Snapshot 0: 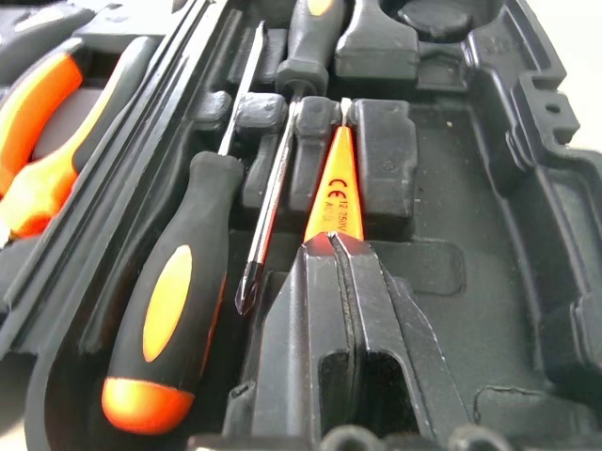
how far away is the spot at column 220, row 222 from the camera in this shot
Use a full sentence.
Seen from the camera, the spot at column 220, row 222 lies at a depth of 11.1cm.

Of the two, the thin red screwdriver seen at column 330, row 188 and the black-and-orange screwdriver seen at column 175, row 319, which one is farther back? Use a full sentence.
Between the thin red screwdriver seen at column 330, row 188 and the black-and-orange screwdriver seen at column 175, row 319, the more distant from the lens is the thin red screwdriver.

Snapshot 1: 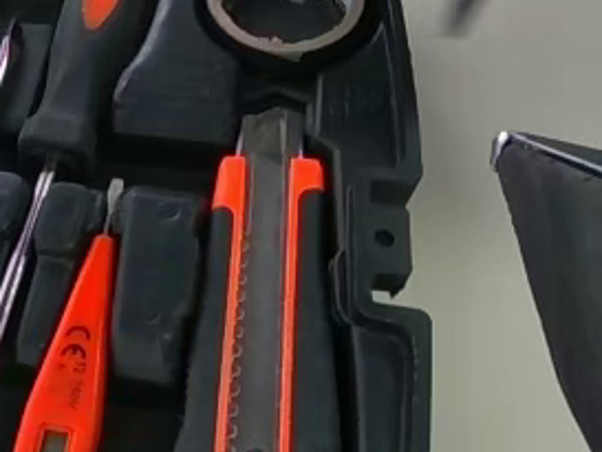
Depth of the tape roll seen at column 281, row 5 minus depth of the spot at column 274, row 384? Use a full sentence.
The distance from the camera to the tape roll seen at column 281, row 5 minus the distance to the spot at column 274, row 384 comes out to 7.4cm.

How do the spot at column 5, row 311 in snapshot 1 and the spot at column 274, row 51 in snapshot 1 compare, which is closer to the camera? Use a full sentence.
From the camera's viewpoint, the closer of the spot at column 5, row 311 in snapshot 1 and the spot at column 274, row 51 in snapshot 1 is the spot at column 5, row 311 in snapshot 1.

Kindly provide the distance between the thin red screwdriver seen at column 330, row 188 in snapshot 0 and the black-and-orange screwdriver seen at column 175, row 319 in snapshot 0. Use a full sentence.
In the real scene, the thin red screwdriver seen at column 330, row 188 in snapshot 0 and the black-and-orange screwdriver seen at column 175, row 319 in snapshot 0 are separated by 5.9cm, point to point.

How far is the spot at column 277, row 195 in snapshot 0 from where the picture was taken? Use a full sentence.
Looking through the camera, the spot at column 277, row 195 in snapshot 0 is about 11.8cm away.

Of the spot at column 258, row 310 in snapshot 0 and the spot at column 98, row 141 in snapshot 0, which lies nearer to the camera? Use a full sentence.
Checking the spot at column 258, row 310 in snapshot 0 against the spot at column 98, row 141 in snapshot 0, the one with less depth is the spot at column 258, row 310 in snapshot 0.

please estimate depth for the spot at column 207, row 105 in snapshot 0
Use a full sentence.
The distance between the lens and the spot at column 207, row 105 in snapshot 0 is 14.3cm.

